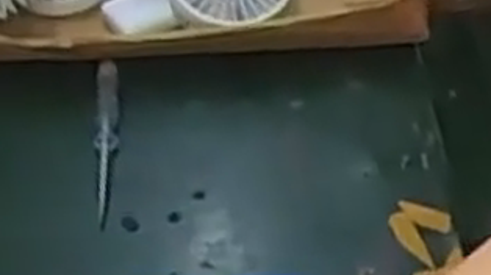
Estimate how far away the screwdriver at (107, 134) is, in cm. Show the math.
Opposite edges: (108, 59), (103, 228)
Real size parallel to the image plane: about 11.5 cm
Size in the image = sqrt((108 - 103)^2 + (228 - 59)^2) = 169 px
Focal length: about 1190 px
Depth = focal length * real size / size in the image = 1190 * 11.5 / 169 = 81.0 cm
